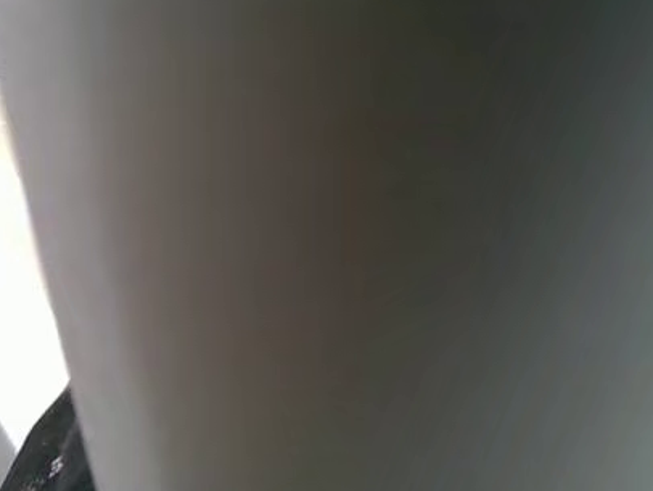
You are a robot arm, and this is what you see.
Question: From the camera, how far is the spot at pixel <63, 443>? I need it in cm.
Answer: 6.6 centimetres

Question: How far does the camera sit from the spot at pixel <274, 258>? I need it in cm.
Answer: 5.1 centimetres

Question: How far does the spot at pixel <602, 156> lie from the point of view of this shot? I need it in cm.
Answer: 4.9 centimetres

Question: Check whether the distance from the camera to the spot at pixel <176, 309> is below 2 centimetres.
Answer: no

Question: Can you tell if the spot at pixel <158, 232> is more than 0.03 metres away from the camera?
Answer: yes

